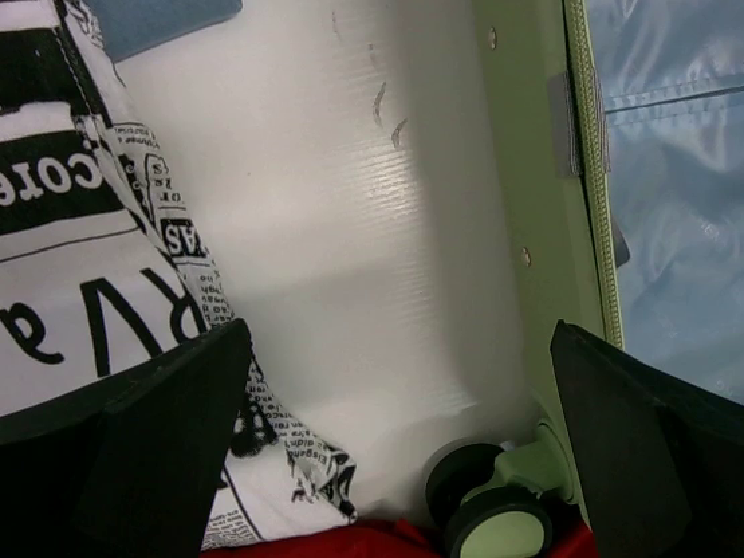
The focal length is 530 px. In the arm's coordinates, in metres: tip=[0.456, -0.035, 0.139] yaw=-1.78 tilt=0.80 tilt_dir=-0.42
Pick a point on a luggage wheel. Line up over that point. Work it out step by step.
Luggage wheel: at (498, 517)
Going straight down, the gripper lands at: (359, 284)
Error right in the image ≈ 0.060 m
Error up in the image ≈ -0.110 m
Image right, in the arm's axes = (cos(yaw), sin(yaw)) = (cos(-1.78), sin(-1.78)) = (-0.208, -0.978)
Image up, in the arm's axes = (-sin(yaw), cos(yaw)) = (0.978, -0.208)
Move = error right × image right + error up × image up = 0.060 × (-0.208, -0.978) + (-0.110) × (0.978, -0.208) = (-0.120, -0.036) m
New position = tip + move = (0.456, -0.035) + (-0.120, -0.036) = (0.336, -0.071) m
Length of the move = √((-0.120)² + (-0.036)²) = 0.125 m
Lined up to begin with (within 0.02 m)? 0.125 ≥ 0.02, so no
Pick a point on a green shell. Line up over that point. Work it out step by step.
Green shell: at (512, 148)
Going straight down, the gripper lands at: (359, 284)
Error right in the image ≈ 0.062 m
Error up in the image ≈ 0.062 m
Image right, in the arm's axes = (cos(yaw), sin(yaw)) = (cos(-1.78), sin(-1.78)) = (-0.208, -0.978)
Image up, in the arm's axes = (-sin(yaw), cos(yaw)) = (0.978, -0.208)
Move = error right × image right + error up × image up = 0.062 × (-0.208, -0.978) + 0.062 × (0.978, -0.208) = (0.048, -0.074) m
New position = tip + move = (0.456, -0.035) + (0.048, -0.074) = (0.504, -0.109) m
Length of the move = √(0.048² + (-0.074)²) = 0.088 m
Lined up to begin with (within 0.02 m)? 0.088 ≥ 0.02, so no
